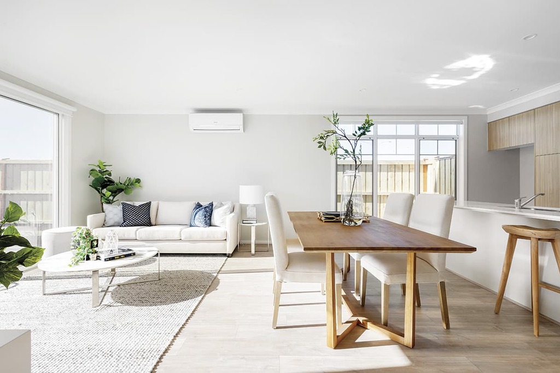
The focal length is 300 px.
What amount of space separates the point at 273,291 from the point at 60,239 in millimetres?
2814

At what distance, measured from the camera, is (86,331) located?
2.21 metres

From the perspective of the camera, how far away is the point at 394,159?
225 inches

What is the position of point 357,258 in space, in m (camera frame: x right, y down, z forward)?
(0.71, 0.66, 2.77)

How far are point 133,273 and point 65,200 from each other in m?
2.09

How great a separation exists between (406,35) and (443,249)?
2079 mm

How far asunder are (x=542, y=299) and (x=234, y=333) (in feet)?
8.39

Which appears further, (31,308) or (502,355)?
(31,308)

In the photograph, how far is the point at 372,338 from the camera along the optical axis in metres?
2.12

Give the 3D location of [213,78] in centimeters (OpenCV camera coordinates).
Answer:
(-87, -140, 392)

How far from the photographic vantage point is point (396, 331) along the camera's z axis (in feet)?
7.14

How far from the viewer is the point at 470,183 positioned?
5594 mm

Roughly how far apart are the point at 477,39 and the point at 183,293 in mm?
3731

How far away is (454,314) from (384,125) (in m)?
3.90

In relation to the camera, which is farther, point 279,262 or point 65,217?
point 65,217

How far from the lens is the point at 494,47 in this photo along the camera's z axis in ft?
9.84

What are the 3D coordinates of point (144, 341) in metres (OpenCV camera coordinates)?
(-0.94, 1.07, 2.07)

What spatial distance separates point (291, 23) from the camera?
2533 millimetres

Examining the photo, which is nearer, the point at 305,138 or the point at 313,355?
the point at 313,355

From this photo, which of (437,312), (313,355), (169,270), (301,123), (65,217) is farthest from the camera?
(301,123)

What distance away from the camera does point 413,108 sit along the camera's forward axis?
17.7ft

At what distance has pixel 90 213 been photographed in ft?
17.7

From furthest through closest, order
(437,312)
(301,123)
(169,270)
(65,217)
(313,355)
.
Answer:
(301,123) > (65,217) > (169,270) > (437,312) > (313,355)
